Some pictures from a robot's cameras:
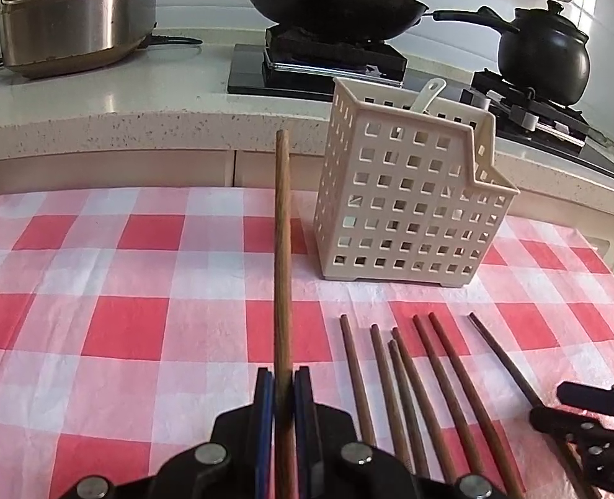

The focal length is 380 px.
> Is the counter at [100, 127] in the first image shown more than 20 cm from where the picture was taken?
Yes
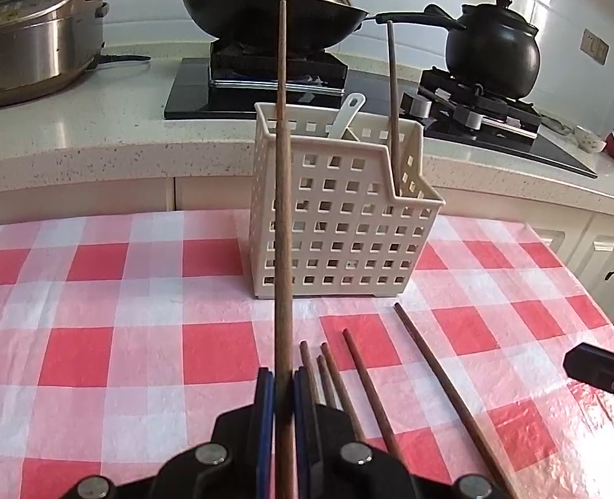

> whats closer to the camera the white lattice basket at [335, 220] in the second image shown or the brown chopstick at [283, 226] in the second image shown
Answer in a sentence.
Pretty sure it's the brown chopstick.
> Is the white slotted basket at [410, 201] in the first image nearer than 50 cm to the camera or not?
Yes
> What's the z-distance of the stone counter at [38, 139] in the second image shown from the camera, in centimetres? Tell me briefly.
33.5 cm, roughly.
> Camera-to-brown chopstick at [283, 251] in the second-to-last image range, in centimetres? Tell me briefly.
17.2 cm from the camera.
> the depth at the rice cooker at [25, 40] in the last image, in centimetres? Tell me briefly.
38.8 cm or so.
